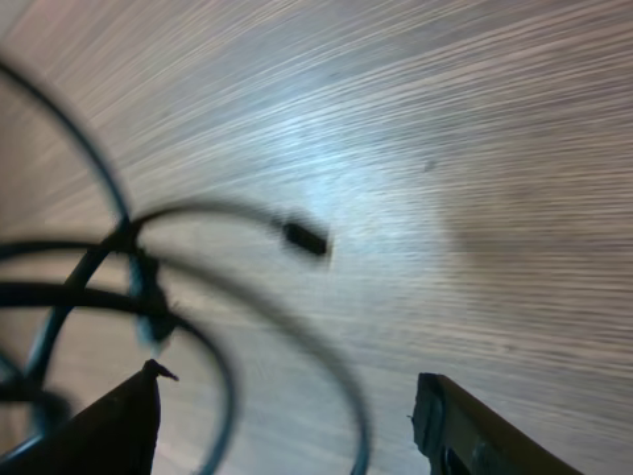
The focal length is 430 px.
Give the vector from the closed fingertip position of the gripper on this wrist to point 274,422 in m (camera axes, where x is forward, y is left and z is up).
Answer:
(0.215, 0.025, -0.100)

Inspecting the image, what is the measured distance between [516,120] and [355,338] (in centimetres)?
14.5

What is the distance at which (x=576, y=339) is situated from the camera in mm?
187

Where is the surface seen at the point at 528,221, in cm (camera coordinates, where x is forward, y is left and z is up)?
(19.4, -9.4, 0.7)

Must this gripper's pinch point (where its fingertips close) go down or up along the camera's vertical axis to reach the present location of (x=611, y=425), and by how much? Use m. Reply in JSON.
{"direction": "down", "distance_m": 0.043}

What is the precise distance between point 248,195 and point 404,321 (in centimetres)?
13.9

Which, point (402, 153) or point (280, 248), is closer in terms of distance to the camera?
point (402, 153)

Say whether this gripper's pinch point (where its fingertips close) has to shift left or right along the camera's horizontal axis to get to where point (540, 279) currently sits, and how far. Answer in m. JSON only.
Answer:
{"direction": "right", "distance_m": 0.104}

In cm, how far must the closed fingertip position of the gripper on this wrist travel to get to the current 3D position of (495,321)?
14.4

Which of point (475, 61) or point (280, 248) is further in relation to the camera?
point (280, 248)

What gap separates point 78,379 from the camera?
0.537 metres

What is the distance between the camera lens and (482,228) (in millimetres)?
207

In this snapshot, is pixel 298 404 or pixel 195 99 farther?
pixel 195 99

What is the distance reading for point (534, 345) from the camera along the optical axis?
198mm

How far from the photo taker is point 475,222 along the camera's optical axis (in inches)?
8.19

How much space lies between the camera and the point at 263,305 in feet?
1.000

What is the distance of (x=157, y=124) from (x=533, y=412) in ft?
1.121

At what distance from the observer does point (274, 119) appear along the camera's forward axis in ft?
0.922

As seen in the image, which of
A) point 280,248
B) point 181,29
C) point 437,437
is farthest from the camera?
point 181,29

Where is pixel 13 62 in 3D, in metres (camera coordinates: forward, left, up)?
(0.576, 0.428, 0.247)

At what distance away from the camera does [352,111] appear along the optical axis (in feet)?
0.801

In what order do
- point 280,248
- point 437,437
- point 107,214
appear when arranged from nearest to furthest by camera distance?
point 437,437 < point 280,248 < point 107,214

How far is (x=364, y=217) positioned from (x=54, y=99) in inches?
17.96

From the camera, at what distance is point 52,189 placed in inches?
20.84

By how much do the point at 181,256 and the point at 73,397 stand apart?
1.151 ft

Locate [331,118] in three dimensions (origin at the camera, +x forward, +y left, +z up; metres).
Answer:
(0.253, -0.009, 0.071)

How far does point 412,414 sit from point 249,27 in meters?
0.264
